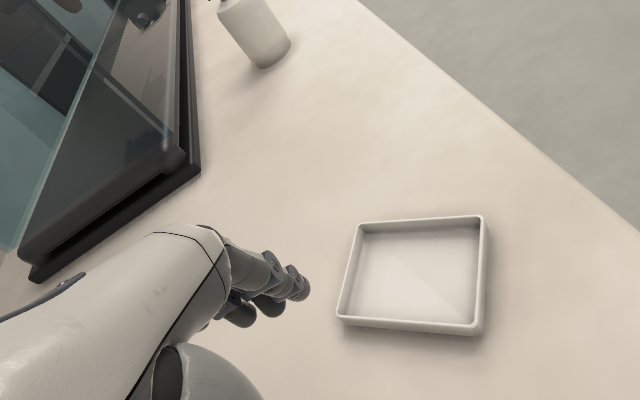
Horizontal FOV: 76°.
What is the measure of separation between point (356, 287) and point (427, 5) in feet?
7.989

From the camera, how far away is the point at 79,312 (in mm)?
82

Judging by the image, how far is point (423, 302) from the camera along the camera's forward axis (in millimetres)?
450

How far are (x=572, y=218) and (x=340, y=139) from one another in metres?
0.382

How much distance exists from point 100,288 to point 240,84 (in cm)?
103.6

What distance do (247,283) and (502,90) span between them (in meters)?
1.860

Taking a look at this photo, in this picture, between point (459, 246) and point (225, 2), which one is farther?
point (225, 2)

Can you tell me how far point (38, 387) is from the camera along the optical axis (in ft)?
0.213

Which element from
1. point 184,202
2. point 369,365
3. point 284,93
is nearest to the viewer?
point 369,365

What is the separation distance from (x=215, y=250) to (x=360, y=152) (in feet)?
1.793

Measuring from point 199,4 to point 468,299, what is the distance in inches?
71.70

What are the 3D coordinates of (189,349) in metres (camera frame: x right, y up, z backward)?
(-0.030, -0.035, -0.095)

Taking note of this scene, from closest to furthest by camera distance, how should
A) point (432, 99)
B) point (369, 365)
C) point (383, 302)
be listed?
point (369, 365), point (383, 302), point (432, 99)

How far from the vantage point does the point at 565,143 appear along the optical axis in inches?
57.28

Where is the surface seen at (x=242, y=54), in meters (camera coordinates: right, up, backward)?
(-0.224, 0.420, -1.183)

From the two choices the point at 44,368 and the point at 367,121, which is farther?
the point at 367,121

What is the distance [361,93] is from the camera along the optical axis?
75.6 cm

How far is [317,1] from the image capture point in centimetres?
112.7

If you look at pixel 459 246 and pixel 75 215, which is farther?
pixel 75 215

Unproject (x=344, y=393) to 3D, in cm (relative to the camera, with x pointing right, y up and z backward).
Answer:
(2.6, -20.8, -44.0)

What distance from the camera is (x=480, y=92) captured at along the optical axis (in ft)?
5.971

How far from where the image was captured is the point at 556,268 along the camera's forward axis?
404 mm

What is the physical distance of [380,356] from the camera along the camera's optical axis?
0.443 meters
